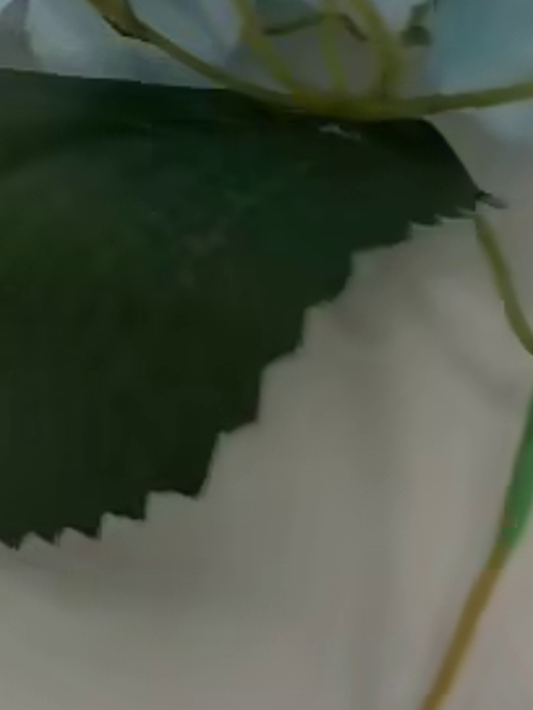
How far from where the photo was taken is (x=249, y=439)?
0.162m

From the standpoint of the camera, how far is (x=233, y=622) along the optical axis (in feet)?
0.556

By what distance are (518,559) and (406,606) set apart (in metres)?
0.020

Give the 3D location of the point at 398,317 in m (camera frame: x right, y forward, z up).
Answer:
(0.020, 0.160, 0.006)

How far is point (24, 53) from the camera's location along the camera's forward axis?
14.2 centimetres

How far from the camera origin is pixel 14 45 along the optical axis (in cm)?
14.2

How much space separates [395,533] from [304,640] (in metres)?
0.023

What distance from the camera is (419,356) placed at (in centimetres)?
16.2

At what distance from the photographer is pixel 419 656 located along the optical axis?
0.175 metres

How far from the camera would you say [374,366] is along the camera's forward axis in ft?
0.529

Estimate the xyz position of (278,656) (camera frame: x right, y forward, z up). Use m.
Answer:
(0.002, 0.172, -0.049)

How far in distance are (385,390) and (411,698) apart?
54mm

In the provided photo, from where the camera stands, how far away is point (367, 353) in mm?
160

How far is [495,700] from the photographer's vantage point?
7.04 inches

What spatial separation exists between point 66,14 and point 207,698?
11.1cm

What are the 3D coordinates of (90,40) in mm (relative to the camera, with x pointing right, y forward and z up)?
(-22, 124, 39)

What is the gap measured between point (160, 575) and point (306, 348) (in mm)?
43
